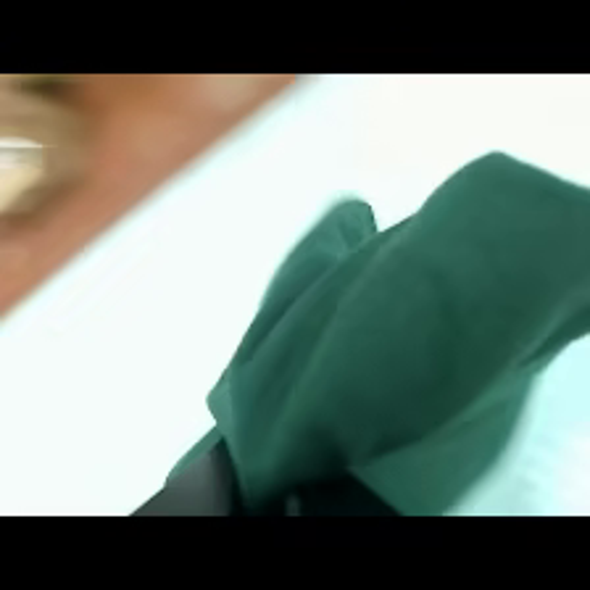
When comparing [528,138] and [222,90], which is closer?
[528,138]

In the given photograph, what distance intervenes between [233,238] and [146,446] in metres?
0.267

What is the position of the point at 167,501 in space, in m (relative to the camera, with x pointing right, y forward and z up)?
(-0.020, 0.136, -0.039)

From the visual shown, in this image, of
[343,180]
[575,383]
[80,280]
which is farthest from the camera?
[80,280]

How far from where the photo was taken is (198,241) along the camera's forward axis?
0.712m

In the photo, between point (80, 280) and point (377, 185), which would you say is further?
point (80, 280)

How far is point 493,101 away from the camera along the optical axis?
0.529 m

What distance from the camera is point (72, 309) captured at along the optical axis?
0.833 metres

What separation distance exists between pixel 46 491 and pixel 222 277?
39.8 centimetres

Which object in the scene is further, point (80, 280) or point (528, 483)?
point (80, 280)

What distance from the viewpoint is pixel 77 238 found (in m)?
0.842

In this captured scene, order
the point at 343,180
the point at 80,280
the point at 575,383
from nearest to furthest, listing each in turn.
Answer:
1. the point at 575,383
2. the point at 343,180
3. the point at 80,280

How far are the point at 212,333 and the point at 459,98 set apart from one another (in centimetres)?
34.5

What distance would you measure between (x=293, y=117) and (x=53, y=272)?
421 mm

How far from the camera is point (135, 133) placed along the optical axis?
75.5 cm

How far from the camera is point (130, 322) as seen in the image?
0.764 m

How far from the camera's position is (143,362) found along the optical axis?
2.432 ft

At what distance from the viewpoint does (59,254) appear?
0.856 meters

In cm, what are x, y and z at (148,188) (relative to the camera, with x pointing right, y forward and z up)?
(-13.7, 77.1, 17.9)

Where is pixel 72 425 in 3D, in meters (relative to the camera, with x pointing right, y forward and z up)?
(-0.245, 0.806, -0.130)

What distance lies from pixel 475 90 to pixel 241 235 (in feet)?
0.898

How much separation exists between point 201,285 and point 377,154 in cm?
24.5

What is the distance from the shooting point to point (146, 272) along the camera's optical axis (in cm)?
75.6
